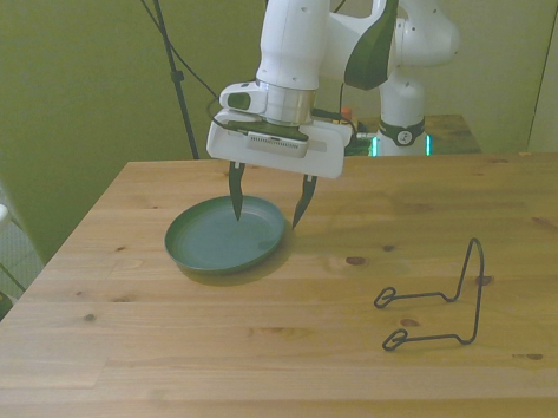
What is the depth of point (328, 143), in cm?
65.8
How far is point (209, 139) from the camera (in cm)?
65.3
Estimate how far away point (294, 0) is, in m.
0.56
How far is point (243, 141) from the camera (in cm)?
65.6
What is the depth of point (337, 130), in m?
0.65
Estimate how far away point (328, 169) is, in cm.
67.4
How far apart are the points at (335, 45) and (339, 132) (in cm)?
12.2
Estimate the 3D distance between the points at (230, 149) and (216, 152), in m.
0.02
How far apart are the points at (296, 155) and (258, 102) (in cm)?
9.6
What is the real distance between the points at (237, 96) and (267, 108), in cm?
4.3
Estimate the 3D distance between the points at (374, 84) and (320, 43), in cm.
11.4
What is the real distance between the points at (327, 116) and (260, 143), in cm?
10.4
